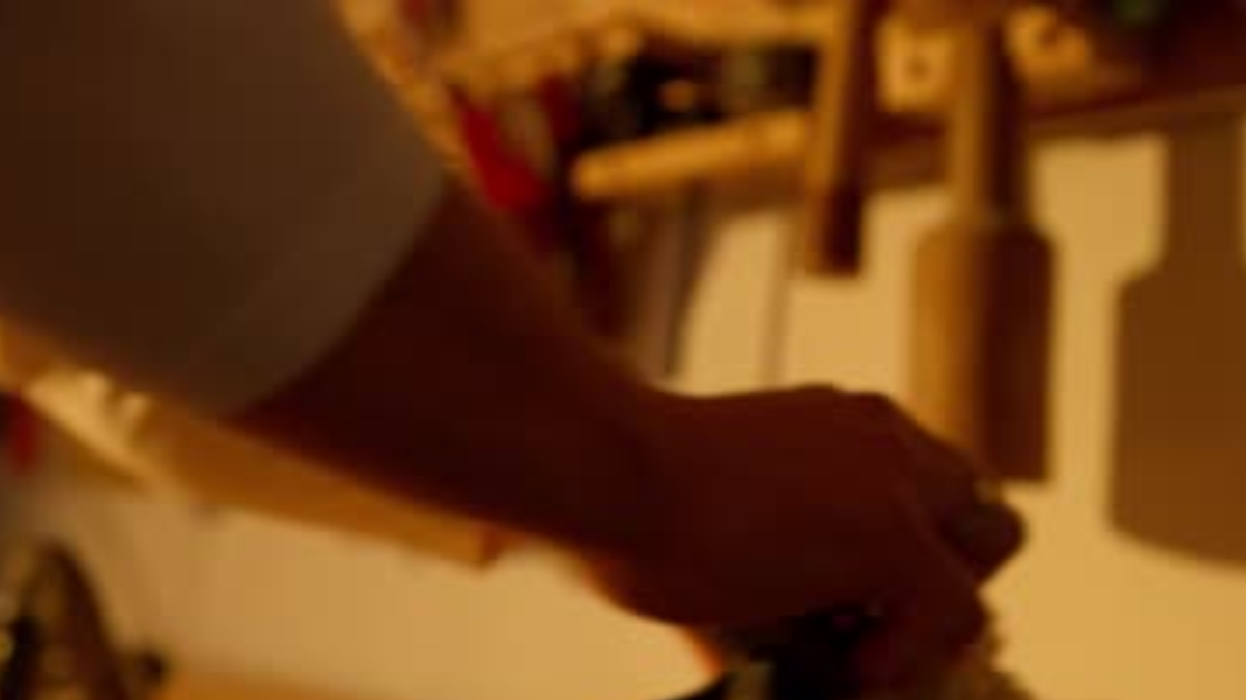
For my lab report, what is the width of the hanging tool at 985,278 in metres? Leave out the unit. 0.09
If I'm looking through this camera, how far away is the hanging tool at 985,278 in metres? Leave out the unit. 1.38
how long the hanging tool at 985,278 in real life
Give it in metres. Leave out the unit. 0.31
